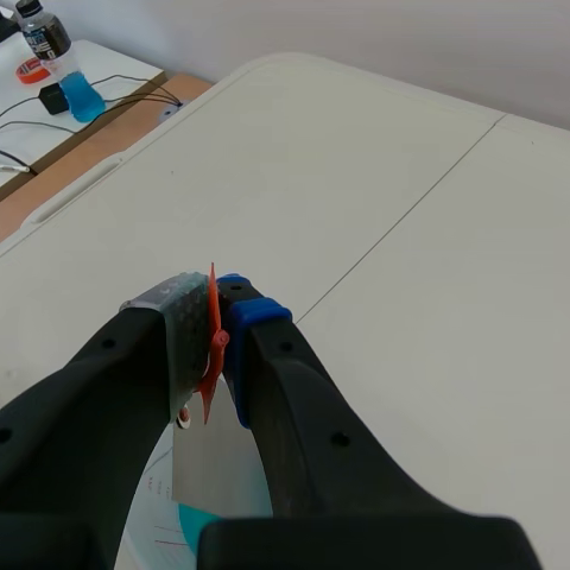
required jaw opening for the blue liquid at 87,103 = 5.6 cm
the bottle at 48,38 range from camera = 80.0 cm
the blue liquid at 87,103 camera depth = 91.8 cm
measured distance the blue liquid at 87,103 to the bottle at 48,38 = 13.9 cm
